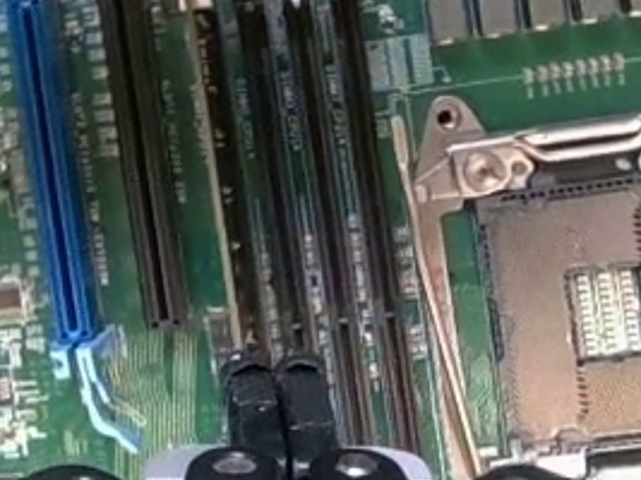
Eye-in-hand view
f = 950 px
(1) Tell me the distance from the viewpoint to pixel (x=145, y=366). Tell me briefly.
Solution: The distance between the lens and pixel (x=145, y=366) is 21.8 centimetres.
(2) Between pixel (x=140, y=193) and pixel (x=582, y=123), what's the distance? Tell me briefly.
Solution: The distance from pixel (x=140, y=193) to pixel (x=582, y=123) is 9.6 centimetres.
(3) I want to know how far pixel (x=140, y=193) is from the camera. Tell me briefly.
Solution: The z-distance from the camera to pixel (x=140, y=193) is 20.2 centimetres.
